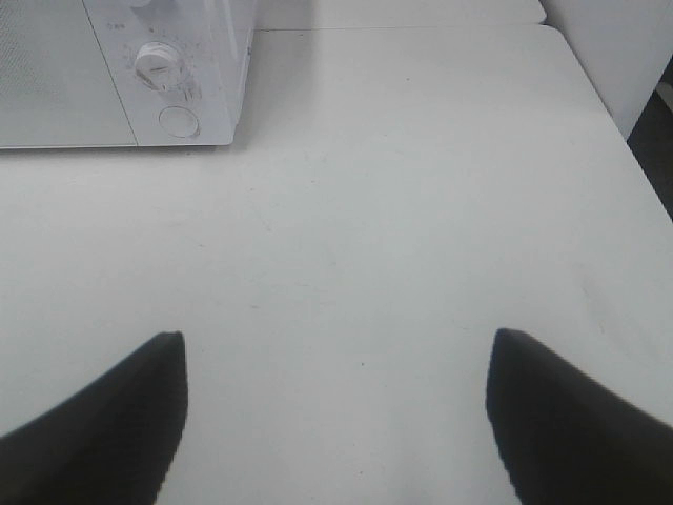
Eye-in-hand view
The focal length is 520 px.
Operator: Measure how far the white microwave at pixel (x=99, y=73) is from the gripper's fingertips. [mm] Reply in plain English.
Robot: About 426 mm from the white microwave.
